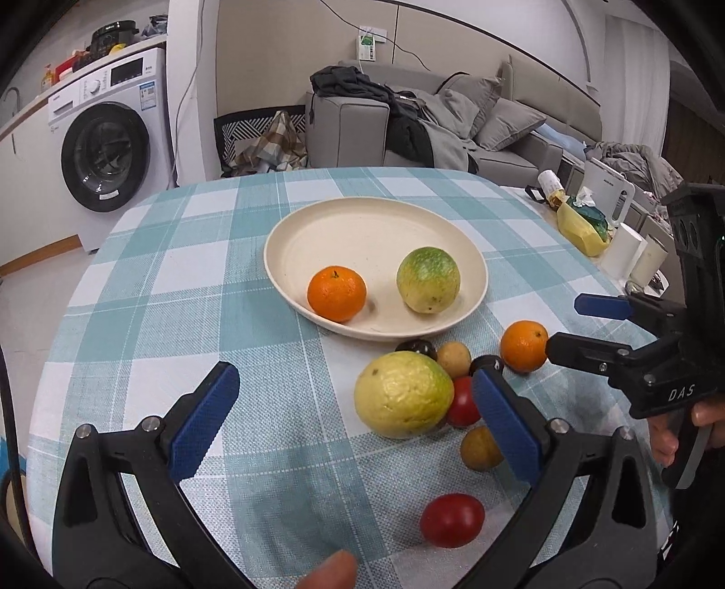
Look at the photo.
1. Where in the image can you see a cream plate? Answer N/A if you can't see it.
(317, 236)
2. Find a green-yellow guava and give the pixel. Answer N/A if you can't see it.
(428, 279)
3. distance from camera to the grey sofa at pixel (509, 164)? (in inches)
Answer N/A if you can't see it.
about 53.0 inches
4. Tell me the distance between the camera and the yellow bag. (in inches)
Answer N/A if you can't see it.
about 22.7 inches
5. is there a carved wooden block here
no
